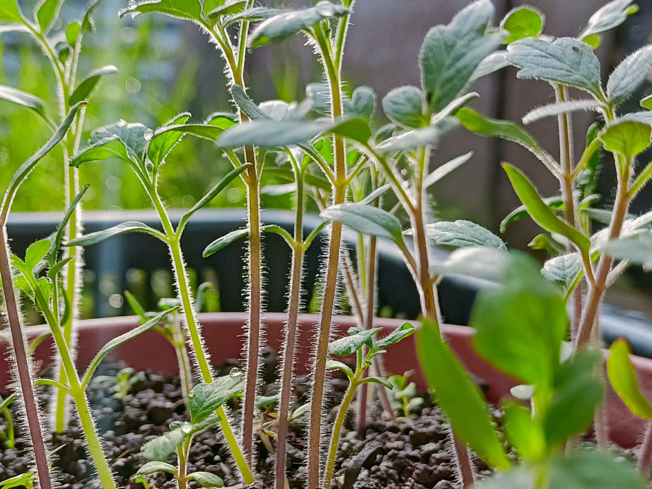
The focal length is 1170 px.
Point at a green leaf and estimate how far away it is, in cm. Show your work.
Position in the image: (458, 396)
Edge pixels: (420, 325), (499, 468)
Span in the image = √((499 - 420)² + (468 - 325)²) = 163 px
True span ≈ 1.9 cm
Depth = focal length · true span / span in the image = 1170 · 1.9 / 163 = 13.6 cm
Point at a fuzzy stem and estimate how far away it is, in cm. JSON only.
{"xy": [291, 343], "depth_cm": 20.2}
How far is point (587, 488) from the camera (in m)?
0.123
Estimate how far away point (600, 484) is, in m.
0.122
